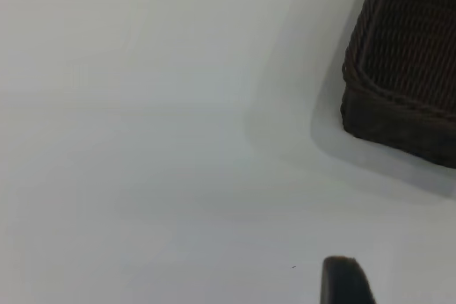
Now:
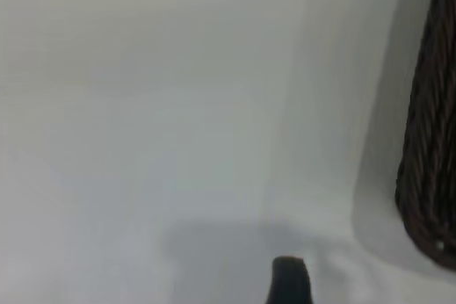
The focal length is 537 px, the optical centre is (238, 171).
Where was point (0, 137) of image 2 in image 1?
[71, 31]
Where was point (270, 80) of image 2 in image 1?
[265, 26]
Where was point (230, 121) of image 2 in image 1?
[235, 45]
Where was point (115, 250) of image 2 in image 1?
[140, 110]
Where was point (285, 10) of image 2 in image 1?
out of view
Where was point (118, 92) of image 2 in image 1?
[159, 17]
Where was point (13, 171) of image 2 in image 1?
[76, 52]
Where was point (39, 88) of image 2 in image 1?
[105, 7]
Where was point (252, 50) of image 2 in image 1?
[256, 7]
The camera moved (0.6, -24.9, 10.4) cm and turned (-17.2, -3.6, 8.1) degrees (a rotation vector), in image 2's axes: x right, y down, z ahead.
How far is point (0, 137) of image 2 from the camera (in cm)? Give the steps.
Match in image 1: (71, 31)
Lens distortion: small
Corrected for the turn = (71, 31) rotated by (17.2, 3.6, -8.1) degrees = (57, -129)
Shift in y = -129 - 137 = -266 px
Pixels from centre = -129 - 171 = -300 px
Depth = (focal length * move down - pixels from centre * move ahead) / shift = (537 * (-24.9) - (-300) * 10.4) / (-266) = (-13371.3 - (-3120)) / (-266) = -10251.3 / (-266) = 38.5 cm
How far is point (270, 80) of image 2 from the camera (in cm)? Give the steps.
Match in image 1: (265, 26)
Lens distortion: small
Corrected for the turn = (265, 26) rotated by (17.2, 3.6, -8.1) degrees = (269, -175)
Shift in y = -175 - 80 = -255 px
Pixels from centre = -175 - 171 = -346 px
Depth = (focal length * move down - pixels from centre * move ahead) / shift = (537 * (-24.9) - (-346) * 10.4) / (-255) = (-13371.3 - (-3598.4)) / (-255) = -9772.9 / (-255) = 38.3 cm
